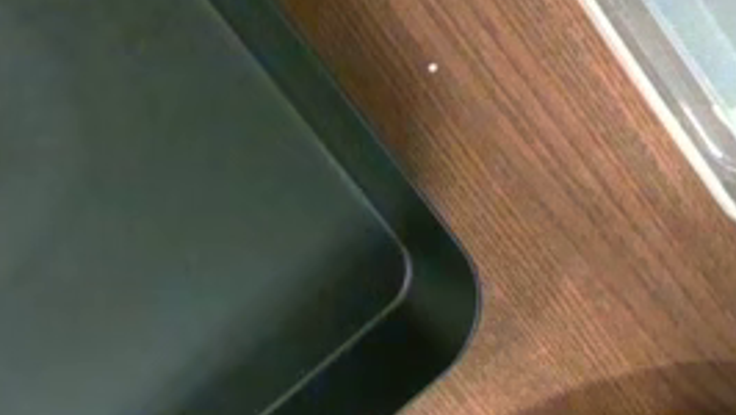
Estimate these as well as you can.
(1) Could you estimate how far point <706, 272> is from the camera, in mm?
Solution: Approximately 316 millimetres.
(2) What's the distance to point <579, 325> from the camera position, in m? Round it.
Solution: Approximately 0.31 metres.
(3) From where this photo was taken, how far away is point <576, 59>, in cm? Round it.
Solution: Approximately 29 centimetres.
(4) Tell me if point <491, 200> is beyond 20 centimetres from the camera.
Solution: Yep.
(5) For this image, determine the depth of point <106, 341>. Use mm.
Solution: Approximately 273 millimetres.
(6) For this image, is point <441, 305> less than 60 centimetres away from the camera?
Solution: Yep.
